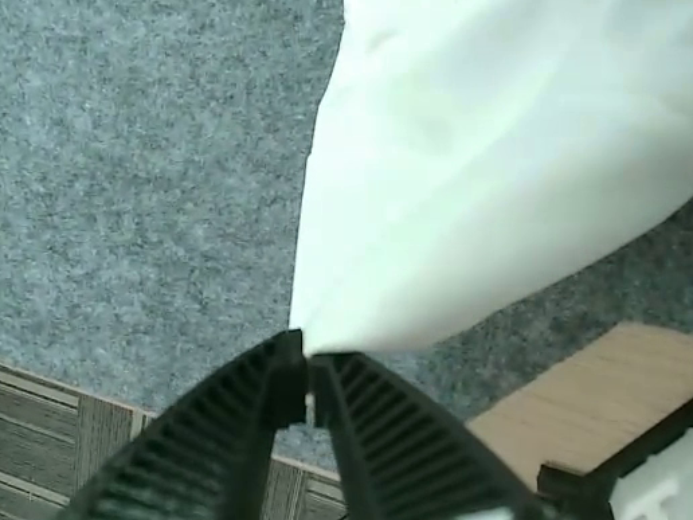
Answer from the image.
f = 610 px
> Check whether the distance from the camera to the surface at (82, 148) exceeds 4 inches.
Yes.
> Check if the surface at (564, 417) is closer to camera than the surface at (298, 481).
Yes.
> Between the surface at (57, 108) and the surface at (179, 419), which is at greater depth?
The surface at (57, 108).
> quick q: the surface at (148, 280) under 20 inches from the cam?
Yes.
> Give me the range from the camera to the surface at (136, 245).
Around 9.5 inches.
